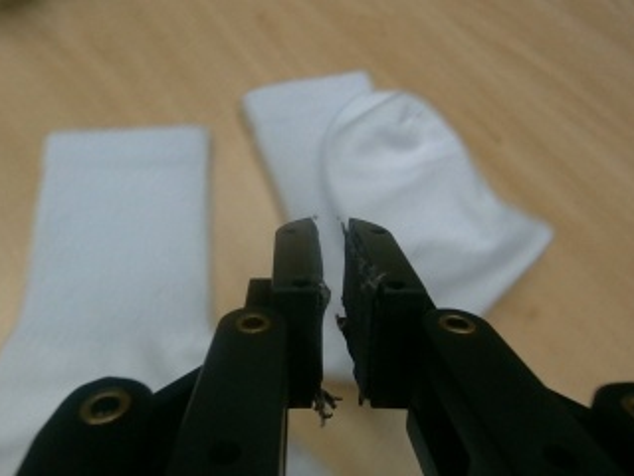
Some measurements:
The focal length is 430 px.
Is the surface at 480,110 located more distant from the camera compared to the surface at 44,369? Answer yes or no.
Answer:
Yes
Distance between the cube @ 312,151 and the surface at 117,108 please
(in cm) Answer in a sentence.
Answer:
The camera can't see the cube from here.
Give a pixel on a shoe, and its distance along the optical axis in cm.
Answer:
I'd need a view that shows the shoe, and this one doesn't.
What's the camera's distance to the flat sock @ 113,258? (in cm) Answer in a sentence.
Answer:
The distance between the camera and the flat sock @ 113,258 comes out to 16.9 cm.
